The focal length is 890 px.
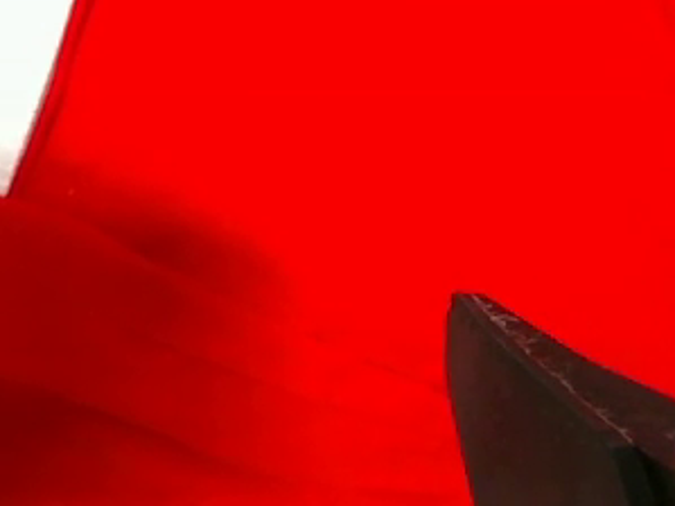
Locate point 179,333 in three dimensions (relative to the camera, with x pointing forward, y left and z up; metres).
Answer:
(0.222, 0.040, -0.020)

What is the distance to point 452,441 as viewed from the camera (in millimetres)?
276

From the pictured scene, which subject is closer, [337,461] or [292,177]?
[292,177]

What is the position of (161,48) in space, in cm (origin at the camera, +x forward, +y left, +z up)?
(19.7, 4.0, 4.7)

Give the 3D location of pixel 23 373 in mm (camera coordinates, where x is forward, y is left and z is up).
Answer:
(205, 75, -29)

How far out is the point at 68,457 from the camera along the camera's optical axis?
0.218m

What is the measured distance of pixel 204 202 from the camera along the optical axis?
0.705 feet

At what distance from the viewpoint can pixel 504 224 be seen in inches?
10.20

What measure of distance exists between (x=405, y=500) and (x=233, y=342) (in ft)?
0.274

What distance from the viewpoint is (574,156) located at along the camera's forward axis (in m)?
0.262

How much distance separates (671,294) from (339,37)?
148 mm

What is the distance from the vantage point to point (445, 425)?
272 mm

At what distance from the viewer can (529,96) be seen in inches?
9.76

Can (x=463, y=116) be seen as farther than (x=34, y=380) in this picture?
Yes

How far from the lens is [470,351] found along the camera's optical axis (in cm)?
13.9

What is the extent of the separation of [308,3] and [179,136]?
0.044 meters

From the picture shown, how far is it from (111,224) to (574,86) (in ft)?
0.440

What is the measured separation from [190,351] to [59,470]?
0.146ft

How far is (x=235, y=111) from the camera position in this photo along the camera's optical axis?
0.691 ft

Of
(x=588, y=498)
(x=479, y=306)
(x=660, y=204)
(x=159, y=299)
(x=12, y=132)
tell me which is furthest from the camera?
(x=660, y=204)

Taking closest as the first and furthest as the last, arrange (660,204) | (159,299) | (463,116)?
(159,299) → (463,116) → (660,204)

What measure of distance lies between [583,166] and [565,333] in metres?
0.053

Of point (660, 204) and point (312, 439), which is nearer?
point (312, 439)
